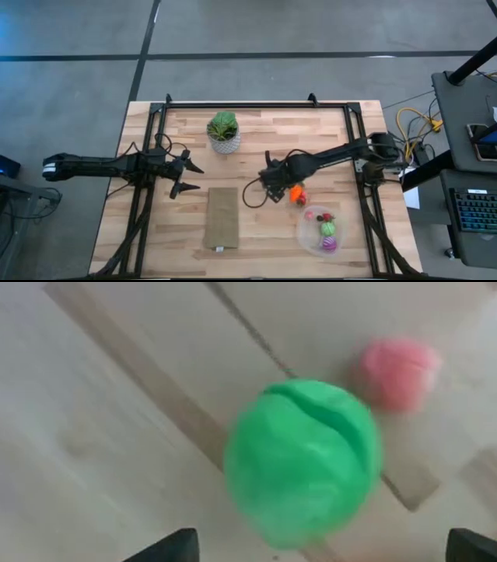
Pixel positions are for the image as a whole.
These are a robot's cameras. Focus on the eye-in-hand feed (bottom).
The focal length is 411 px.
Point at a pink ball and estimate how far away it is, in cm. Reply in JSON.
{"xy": [397, 373], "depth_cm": 13.4}
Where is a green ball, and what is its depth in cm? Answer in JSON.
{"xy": [303, 460], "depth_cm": 11.4}
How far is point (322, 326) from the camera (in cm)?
14.7
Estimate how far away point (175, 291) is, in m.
0.141
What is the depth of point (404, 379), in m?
0.133
